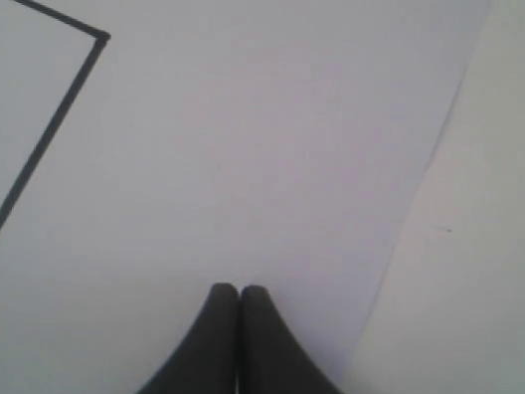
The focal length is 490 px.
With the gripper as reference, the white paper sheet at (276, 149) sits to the right.
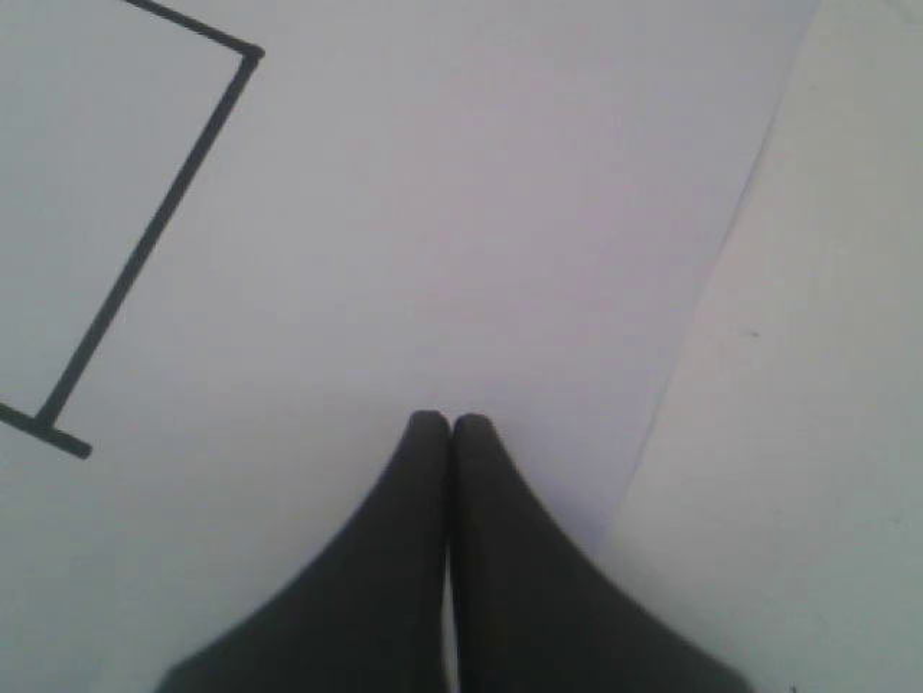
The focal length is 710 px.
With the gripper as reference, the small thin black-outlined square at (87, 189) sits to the left.
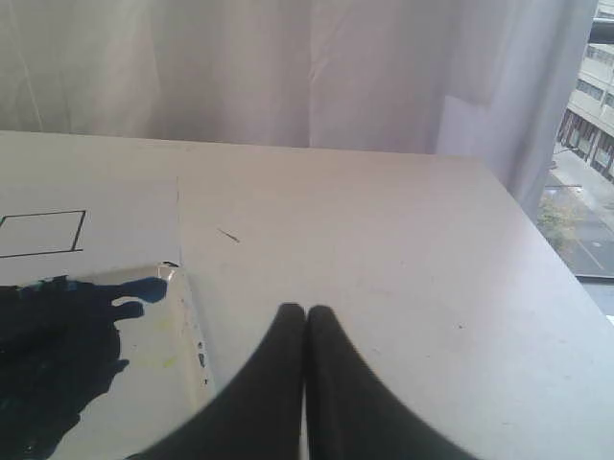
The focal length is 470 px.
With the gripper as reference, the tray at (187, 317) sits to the left.
